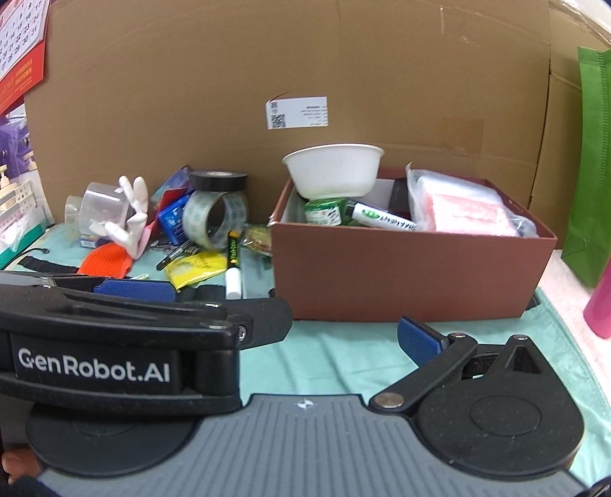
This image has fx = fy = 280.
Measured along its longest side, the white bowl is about 0.10 meters.
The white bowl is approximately 0.05 meters in width.
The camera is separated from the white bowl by 0.28 meters.
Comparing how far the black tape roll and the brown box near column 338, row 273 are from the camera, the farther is the black tape roll.
